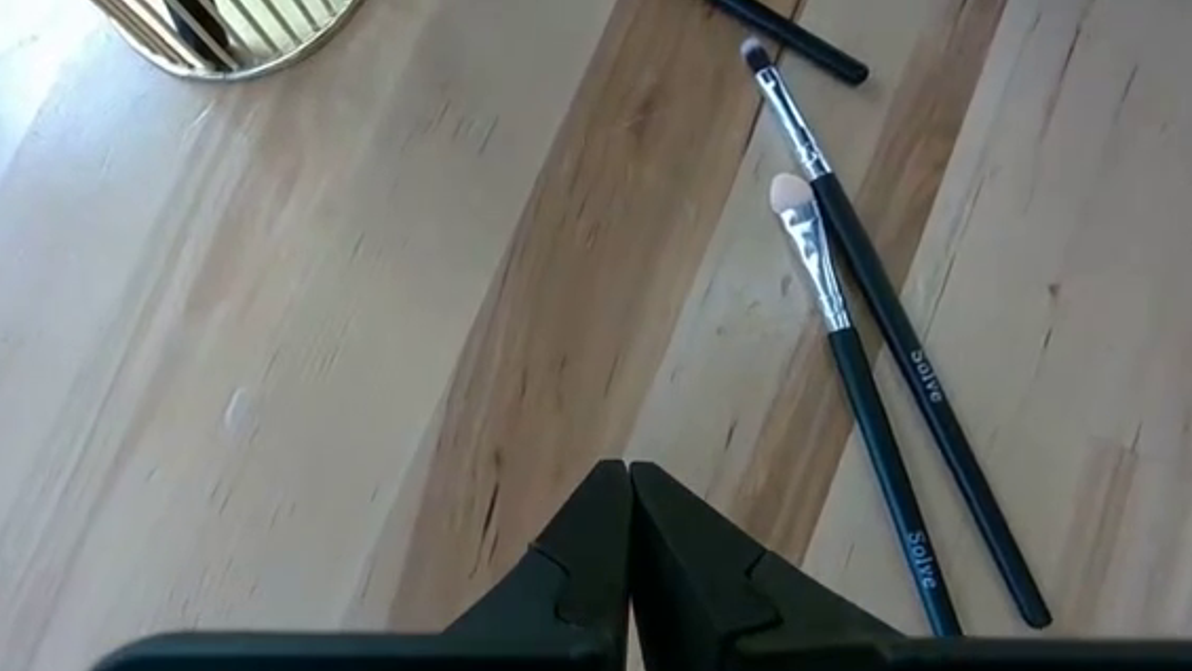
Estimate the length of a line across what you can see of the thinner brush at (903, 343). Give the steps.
Actual span ≈ 14.3 cm
Edges: (750, 38), (1044, 625)
Span in the image = √((1044 − 750)² + (625 − 38)²) = 657 px
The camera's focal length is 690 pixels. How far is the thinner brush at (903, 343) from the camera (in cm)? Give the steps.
Distance from the camera = focal length × actual span / span in the image = 690 × 14.3 / 657 = 15.0 cm
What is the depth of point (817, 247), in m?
0.150
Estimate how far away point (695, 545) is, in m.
0.077
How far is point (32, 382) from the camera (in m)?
0.165
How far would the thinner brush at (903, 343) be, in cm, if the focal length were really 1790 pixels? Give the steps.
Distance from the camera = focal length × actual span / span in the image = 1790 × 14.3 / 657 = 39.0 cm
